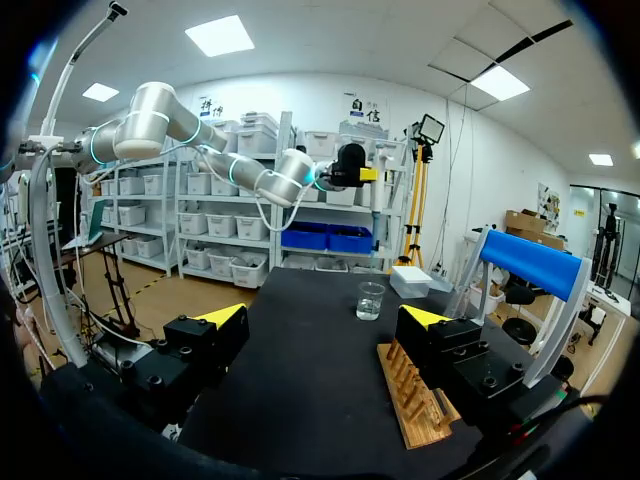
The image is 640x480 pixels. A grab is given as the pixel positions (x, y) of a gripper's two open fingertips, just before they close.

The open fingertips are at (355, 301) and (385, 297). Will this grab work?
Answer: Yes

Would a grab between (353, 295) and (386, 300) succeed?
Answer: Yes

